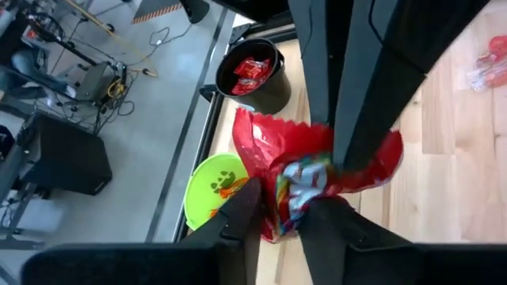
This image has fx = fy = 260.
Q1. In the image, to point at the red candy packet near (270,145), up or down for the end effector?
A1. up

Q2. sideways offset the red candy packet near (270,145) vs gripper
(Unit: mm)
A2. left 5 mm

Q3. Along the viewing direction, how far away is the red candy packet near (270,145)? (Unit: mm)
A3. about 94 mm

